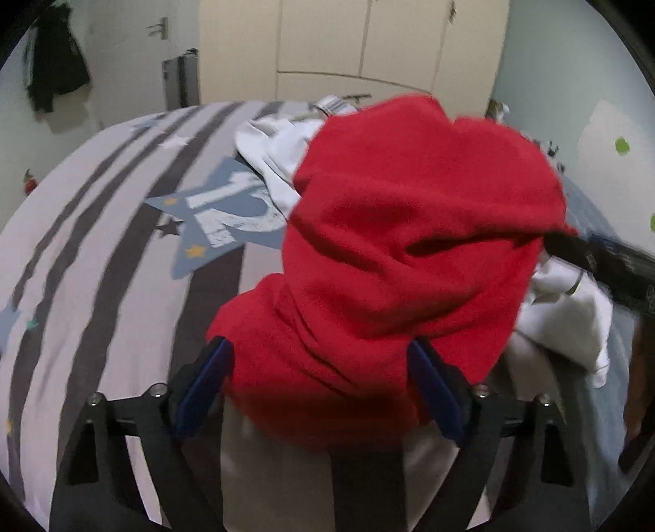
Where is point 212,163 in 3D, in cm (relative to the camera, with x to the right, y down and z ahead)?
(-14.0, -13.3, 28.4)

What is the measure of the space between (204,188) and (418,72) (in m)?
1.22

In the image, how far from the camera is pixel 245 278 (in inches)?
6.92

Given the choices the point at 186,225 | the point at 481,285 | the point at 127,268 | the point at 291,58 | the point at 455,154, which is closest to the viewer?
the point at 481,285

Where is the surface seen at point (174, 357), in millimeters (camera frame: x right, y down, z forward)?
(-91, 58, 129)

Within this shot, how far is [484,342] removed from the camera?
83 mm

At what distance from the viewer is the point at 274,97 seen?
960mm

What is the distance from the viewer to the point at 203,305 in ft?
0.51

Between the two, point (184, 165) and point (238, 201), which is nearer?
point (238, 201)

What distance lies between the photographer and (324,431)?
0.337 feet

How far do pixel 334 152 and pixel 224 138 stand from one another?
295 mm

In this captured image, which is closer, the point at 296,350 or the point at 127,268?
the point at 296,350

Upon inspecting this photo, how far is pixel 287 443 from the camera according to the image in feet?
0.34

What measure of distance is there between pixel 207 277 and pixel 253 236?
0.177ft

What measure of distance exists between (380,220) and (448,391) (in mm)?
62

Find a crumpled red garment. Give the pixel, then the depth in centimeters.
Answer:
(401, 245), 8.4 centimeters

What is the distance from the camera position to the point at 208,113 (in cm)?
43.8

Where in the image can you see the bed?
[98, 262]

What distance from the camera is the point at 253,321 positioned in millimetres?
102
